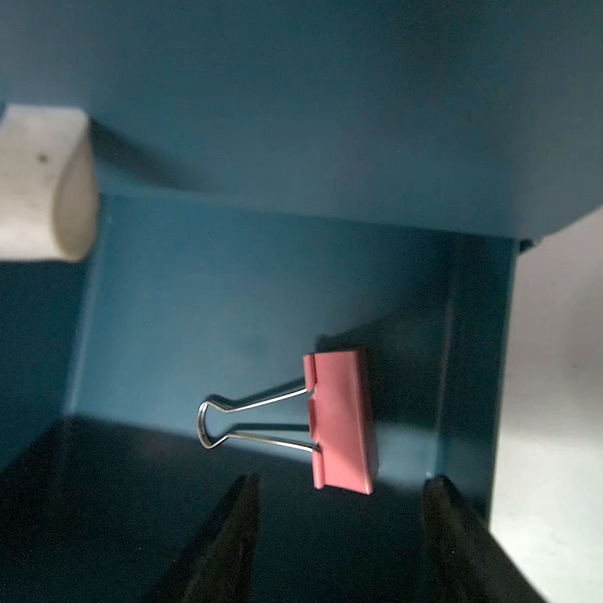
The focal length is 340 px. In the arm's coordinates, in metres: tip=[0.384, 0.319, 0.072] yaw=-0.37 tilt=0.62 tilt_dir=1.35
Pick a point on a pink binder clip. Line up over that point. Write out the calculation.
Pink binder clip: at (341, 448)
Where the gripper would land: (350, 452)
Gap right in the image ≈ -0.004 m
Gap up in the image ≈ 0.001 m
Image right, in the arm's axes = (cos(yaw), sin(yaw)) = (cos(-0.37), sin(-0.37)) = (0.932, -0.362)
Image up, in the arm's axes = (-sin(yaw), cos(yaw)) = (0.362, 0.932)
Move = gap right * image right + gap up * image up = -0.004 * (0.932, -0.362) + 0.001 * (0.362, 0.932) = (-0.003, 0.002) m
Target = tip + move = (0.384, 0.319) + (-0.003, 0.002) = (0.381, 0.321) m
Length of the move = sqrt((-0.003)^2 + 0.002^2) = 0.004 m
Lined up to begin with (within 0.02 m)? 0.004 < 0.02, so yes
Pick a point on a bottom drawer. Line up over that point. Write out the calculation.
Bottom drawer: at (59, 483)
Where the gripper would land: (350, 452)
Gap right in the image ≈ -0.141 m
Gap up in the image ≈ -0.023 m
Image right, in the arm's axes = (cos(yaw), sin(yaw)) = (cos(-0.37), sin(-0.37)) = (0.932, -0.362)
Image up, in the arm's axes = (-sin(yaw), cos(yaw)) = (0.362, 0.932)
Move = gap right * image right + gap up * image up = -0.141 * (0.932, -0.362) + (-0.023) * (0.362, 0.932) = (-0.140, 0.030) m
Target = tip + move = (0.384, 0.319) + (-0.140, 0.030) = (0.244, 0.349) m
Length of the move = sqrt((-0.140)^2 + 0.030^2) = 0.143 m
Lined up to begin with (within 0.02 m)? 0.143 >= 0.02, so no
